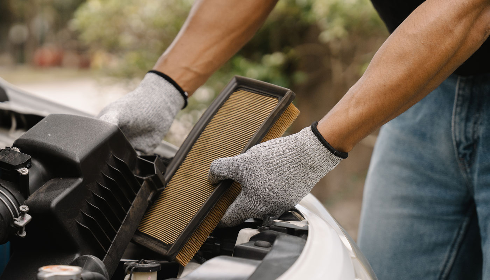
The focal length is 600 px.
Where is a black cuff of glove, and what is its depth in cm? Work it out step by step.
Pixel: (173, 84)
Edges: (150, 70), (187, 99)
Size in pixels = sqrt((187 - 150)**2 + (99 - 70)**2) = 47 px
Actual size ~ 7.9 cm
Depth = focal length * actual size / size in pixels = 600 * 7.9 / 47 = 100.9 cm
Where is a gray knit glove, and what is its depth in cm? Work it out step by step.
Pixel: (275, 173)
Edges: (220, 221), (330, 146)
Size in pixels = sqrt((330 - 220)**2 + (221 - 146)**2) = 133 px
Actual size ~ 18.1 cm
Depth = focal length * actual size / size in pixels = 600 * 18.1 / 133 = 81.7 cm
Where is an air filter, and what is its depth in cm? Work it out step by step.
Pixel: (195, 159)
Edges: (154, 250), (268, 84)
Size in pixels = sqrt((268 - 154)**2 + (250 - 84)**2) = 201 px
Actual size ~ 29.2 cm
Depth = focal length * actual size / size in pixels = 600 * 29.2 / 201 = 87.2 cm
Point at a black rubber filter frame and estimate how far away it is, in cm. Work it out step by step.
Pixel: (194, 136)
Edges: (153, 249), (263, 82)
Size in pixels = sqrt((263 - 153)**2 + (249 - 82)**2) = 200 px
Actual size ~ 29.0 cm
Depth = focal length * actual size / size in pixels = 600 * 29.0 / 200 = 87.0 cm
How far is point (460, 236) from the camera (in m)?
1.03
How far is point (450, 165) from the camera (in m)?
1.01
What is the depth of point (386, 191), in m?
1.09
